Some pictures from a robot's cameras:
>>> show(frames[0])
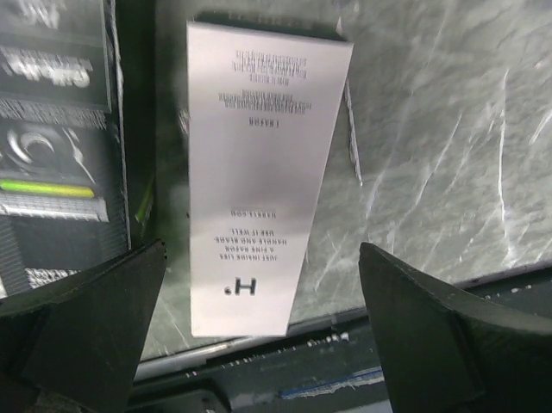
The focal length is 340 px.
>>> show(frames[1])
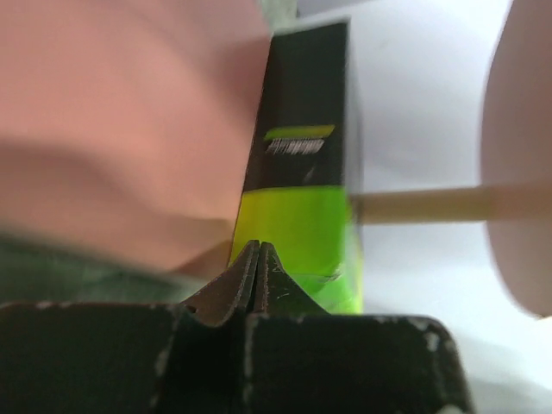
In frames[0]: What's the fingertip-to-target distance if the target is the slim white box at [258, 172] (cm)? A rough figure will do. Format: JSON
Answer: {"value_cm": 3}
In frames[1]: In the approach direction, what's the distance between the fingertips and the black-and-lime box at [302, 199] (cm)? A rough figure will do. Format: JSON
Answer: {"value_cm": 4}
